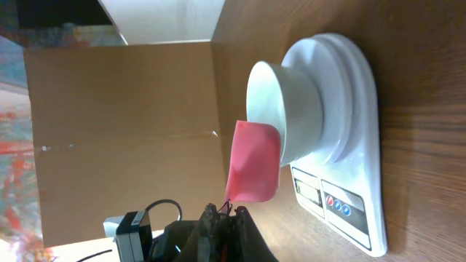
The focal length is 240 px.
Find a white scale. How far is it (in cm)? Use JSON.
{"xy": [337, 172], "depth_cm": 24.4}
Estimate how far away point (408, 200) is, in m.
0.194
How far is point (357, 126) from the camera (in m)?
0.206
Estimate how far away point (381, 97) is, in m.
0.208
